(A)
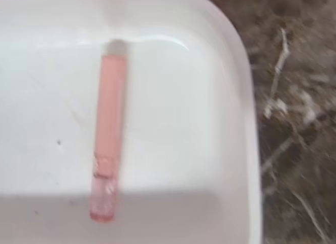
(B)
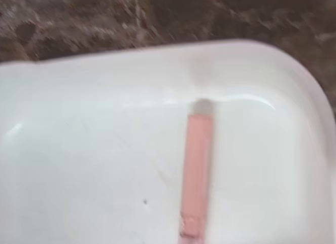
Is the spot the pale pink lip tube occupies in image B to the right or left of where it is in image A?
right
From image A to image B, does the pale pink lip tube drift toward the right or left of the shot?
right
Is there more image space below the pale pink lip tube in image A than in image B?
yes
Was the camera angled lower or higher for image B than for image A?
higher
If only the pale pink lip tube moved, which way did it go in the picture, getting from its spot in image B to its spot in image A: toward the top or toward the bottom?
toward the top
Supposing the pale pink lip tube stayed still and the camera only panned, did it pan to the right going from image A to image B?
no
